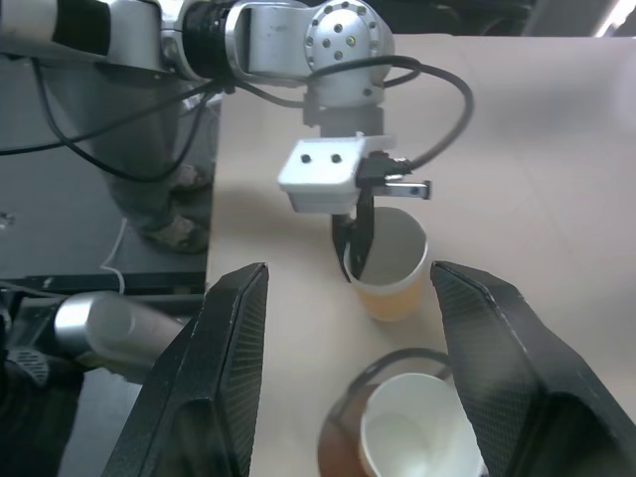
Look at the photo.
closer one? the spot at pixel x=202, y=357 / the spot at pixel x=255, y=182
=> spot at pixel x=202, y=357
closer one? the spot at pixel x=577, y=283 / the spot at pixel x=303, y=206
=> spot at pixel x=303, y=206
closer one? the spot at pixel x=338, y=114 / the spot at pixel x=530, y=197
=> spot at pixel x=338, y=114
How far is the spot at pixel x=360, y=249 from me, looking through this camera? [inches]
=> 12.3
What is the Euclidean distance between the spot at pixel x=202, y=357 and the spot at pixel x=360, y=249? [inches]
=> 10.0
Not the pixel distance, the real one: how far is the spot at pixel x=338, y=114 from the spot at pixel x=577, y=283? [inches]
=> 12.4
